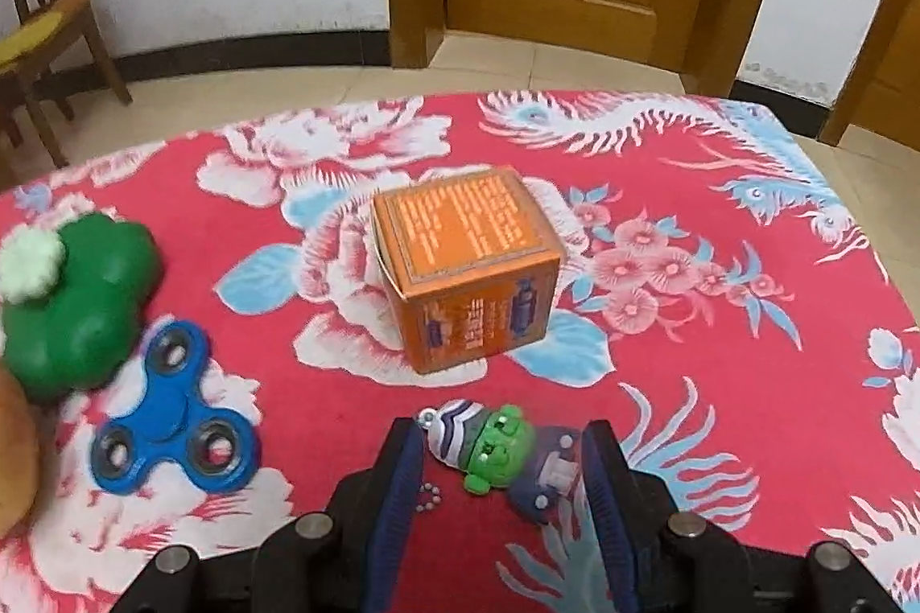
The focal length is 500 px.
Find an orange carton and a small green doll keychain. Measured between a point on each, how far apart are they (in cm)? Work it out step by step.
Orange carton: pixel (467, 269), depth ≈ 13.4 cm
Small green doll keychain: pixel (503, 454), depth ≈ 13.2 cm
Difference across the image ≈ 5.2 cm
Depth difference = 13.4 − 13.2 = 0.2 cm
Straight-line distance = √(difference across the image² + depth difference²) = √(5.2² + 0.2²) = 5.2 cm
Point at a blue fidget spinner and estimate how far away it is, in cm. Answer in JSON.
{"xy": [173, 425], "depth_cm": 13.5}
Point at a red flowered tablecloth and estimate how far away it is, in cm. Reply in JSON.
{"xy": [716, 353], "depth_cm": 17.5}
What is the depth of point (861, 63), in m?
1.045
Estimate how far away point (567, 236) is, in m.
0.204
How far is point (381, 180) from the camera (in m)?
0.217
